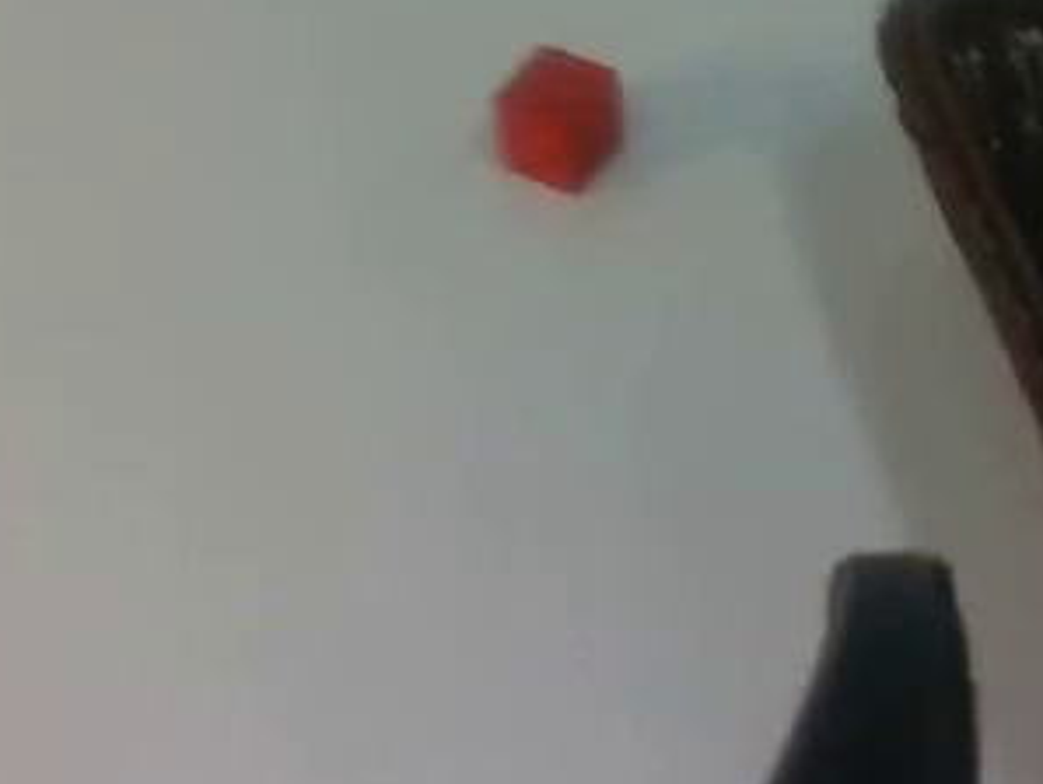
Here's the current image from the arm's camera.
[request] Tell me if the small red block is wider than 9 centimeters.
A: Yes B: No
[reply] B: No
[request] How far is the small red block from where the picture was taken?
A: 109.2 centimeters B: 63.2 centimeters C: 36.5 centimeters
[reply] B: 63.2 centimeters
